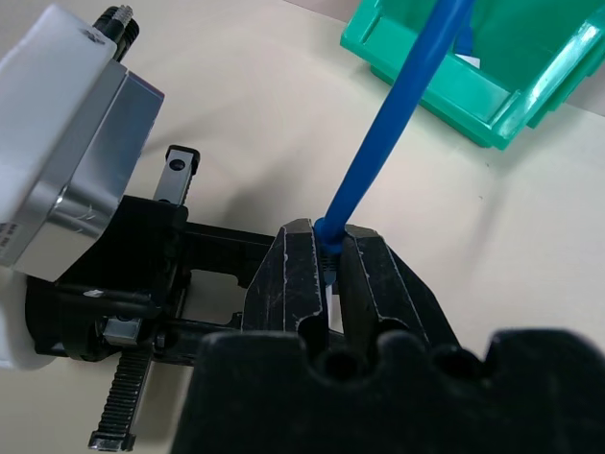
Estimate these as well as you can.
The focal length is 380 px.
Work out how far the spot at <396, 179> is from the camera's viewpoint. roughly 20.6 centimeters
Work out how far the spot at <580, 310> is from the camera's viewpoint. roughly 17.1 centimeters
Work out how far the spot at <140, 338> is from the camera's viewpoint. roughly 11.7 centimeters
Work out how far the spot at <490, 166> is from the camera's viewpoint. roughly 21.5 centimeters
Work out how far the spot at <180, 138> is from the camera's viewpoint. roughly 20.4 centimeters
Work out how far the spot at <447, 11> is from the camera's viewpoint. roughly 7.0 centimeters
